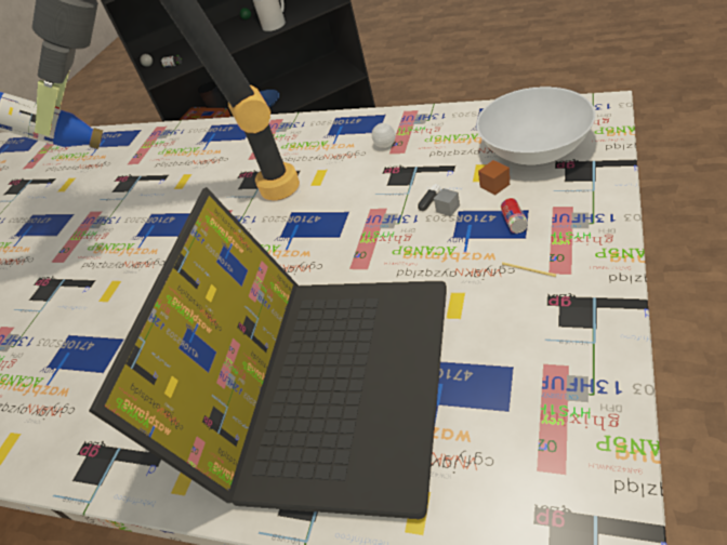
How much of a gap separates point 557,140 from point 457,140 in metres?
0.169

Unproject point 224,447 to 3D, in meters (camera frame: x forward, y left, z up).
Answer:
(0.705, 0.158, -0.198)

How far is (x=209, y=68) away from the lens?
36.26 inches

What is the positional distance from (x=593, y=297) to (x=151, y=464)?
58.8cm

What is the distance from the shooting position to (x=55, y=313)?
1.007m

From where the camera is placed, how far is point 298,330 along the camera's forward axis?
0.848 metres

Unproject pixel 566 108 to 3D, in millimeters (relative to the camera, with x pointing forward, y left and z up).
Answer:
(1032, -333, 270)

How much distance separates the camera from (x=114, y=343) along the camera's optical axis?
3.043ft

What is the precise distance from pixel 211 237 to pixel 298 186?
34.0 cm

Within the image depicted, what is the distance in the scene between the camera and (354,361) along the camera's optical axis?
79.1cm

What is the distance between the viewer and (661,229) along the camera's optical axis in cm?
203.9

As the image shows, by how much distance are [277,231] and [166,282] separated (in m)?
0.349

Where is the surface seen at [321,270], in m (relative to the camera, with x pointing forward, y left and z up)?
(0.939, 0.063, 0.002)

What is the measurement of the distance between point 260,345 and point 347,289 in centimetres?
15.4

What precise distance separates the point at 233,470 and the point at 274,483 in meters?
0.050

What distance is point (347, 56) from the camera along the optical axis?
263.9 cm

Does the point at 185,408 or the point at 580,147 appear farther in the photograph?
the point at 580,147

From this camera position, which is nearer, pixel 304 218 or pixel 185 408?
pixel 185 408

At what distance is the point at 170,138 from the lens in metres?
1.327

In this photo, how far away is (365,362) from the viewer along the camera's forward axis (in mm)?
785
